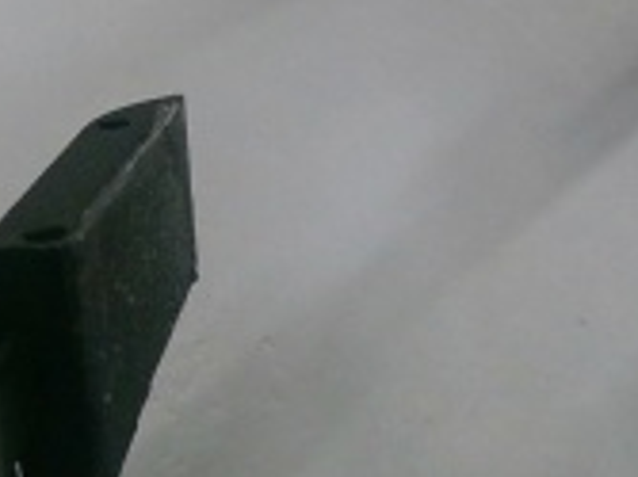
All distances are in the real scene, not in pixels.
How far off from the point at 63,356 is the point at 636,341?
10.8 cm

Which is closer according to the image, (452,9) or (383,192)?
(383,192)

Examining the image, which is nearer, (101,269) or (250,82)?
(101,269)

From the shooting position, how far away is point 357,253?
0.15 metres

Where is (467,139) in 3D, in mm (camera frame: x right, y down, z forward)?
(31, -20, 167)

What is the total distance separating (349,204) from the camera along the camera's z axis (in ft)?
0.52

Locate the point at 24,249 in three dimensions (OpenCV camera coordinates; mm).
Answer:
(-26, 1, 75)

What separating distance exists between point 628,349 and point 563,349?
0.48 inches

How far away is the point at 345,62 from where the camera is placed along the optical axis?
6.88 inches

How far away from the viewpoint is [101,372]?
0.08m

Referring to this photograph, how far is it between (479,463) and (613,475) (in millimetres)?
23

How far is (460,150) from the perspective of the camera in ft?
0.55

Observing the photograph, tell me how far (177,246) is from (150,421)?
49 mm

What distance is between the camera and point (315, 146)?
0.542ft

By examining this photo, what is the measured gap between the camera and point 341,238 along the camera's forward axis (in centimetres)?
15.6

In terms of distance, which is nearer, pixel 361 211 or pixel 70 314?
pixel 70 314

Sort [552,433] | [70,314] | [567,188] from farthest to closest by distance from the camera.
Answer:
1. [567,188]
2. [552,433]
3. [70,314]

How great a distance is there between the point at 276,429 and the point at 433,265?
0.04 meters

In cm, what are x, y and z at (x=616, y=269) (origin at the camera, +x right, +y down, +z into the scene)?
(5.7, 0.6, 15.5)

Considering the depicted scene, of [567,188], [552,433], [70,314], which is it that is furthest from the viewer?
[567,188]

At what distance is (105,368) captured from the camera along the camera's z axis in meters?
0.08

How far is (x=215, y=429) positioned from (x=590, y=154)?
3.59 inches

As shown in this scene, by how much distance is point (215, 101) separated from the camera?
0.17 metres
